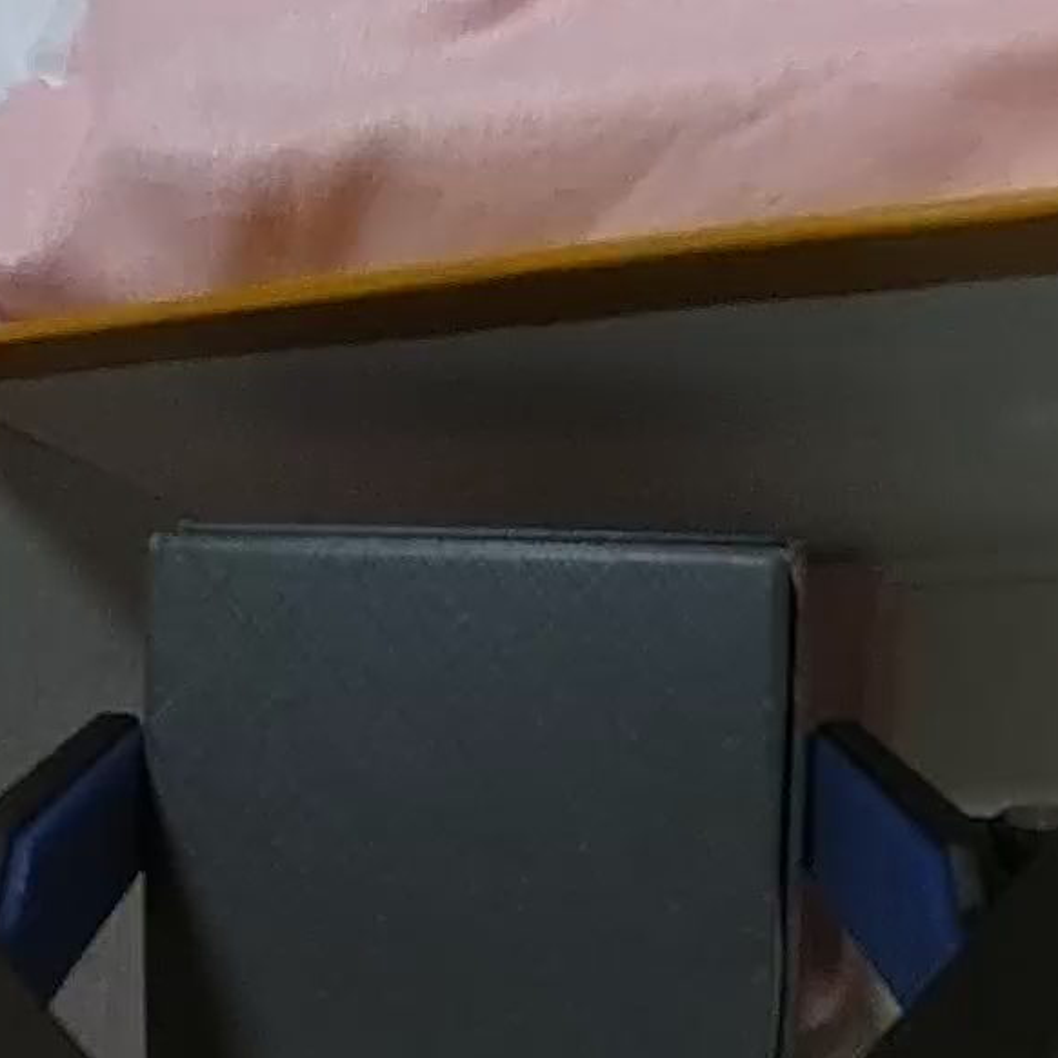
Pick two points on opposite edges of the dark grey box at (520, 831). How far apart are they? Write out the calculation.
Real span ~ 5.7 cm
Edges: (161, 823), (792, 838)
Apparent span = sqrt((792 - 161)**2 + (838 - 823)**2) = 631 px
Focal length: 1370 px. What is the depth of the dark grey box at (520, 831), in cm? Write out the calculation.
Distance from the camera = focal length * real span / apparent span = 1370 * 5.7 / 631 = 12.4 cm
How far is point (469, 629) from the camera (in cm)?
12.1
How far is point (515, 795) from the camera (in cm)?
11.8
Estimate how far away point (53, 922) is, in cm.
10.1
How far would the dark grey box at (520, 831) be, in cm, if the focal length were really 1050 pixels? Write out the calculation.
Distance from the camera = focal length * real span / apparent span = 1050 * 5.7 / 631 = 9.5 cm
